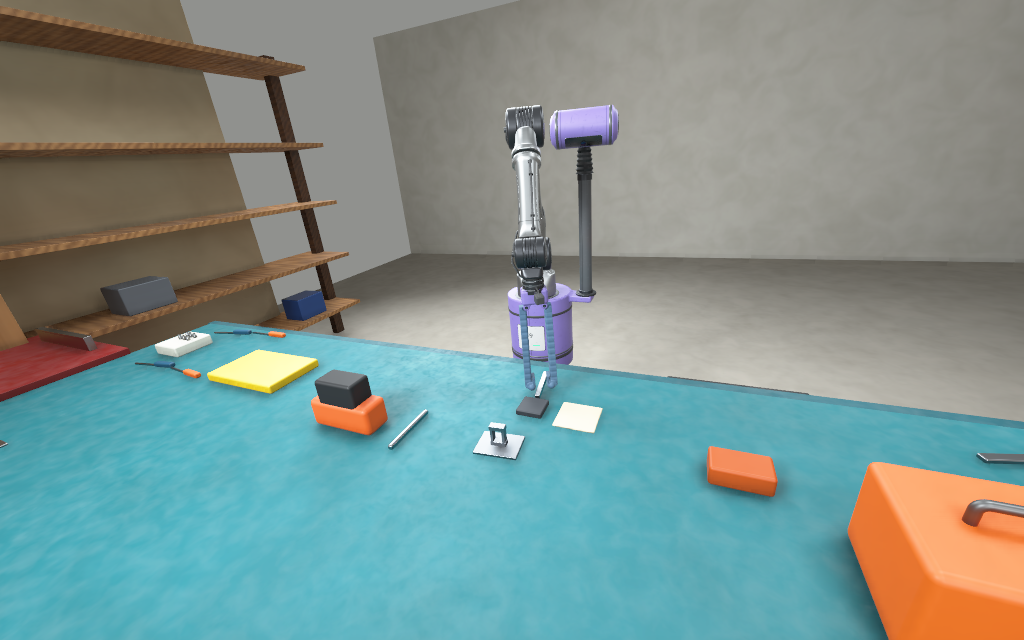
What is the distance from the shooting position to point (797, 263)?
537.4cm

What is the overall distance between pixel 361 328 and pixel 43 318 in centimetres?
232.8

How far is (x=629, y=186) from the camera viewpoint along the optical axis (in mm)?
6048

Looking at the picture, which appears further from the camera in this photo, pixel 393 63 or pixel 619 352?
pixel 393 63

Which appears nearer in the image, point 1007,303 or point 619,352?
point 619,352

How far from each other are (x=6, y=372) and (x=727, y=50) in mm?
6927

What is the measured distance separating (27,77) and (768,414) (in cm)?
409.4

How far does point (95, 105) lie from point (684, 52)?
235.12 inches

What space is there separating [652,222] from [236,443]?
6053 millimetres

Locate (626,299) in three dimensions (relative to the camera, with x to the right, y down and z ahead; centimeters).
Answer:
(132.7, -23.8, 461.8)

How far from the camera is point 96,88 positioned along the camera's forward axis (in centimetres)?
258.8

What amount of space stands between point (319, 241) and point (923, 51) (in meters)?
6.832

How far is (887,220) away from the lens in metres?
5.026

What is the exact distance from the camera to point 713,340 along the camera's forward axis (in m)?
3.490

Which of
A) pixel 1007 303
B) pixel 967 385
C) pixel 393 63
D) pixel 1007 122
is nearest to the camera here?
pixel 967 385

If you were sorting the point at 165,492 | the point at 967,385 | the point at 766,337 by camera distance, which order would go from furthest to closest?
the point at 766,337 > the point at 967,385 > the point at 165,492

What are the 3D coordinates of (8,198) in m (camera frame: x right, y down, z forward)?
(-2.895, -0.699, 2.290)

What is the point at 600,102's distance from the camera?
577.8cm

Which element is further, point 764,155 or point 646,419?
point 764,155

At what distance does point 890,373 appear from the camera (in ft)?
9.210

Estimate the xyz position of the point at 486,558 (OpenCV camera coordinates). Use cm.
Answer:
(-4.9, 46.2, 77.1)

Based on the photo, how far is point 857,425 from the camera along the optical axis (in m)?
1.033

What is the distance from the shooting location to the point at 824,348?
3206mm
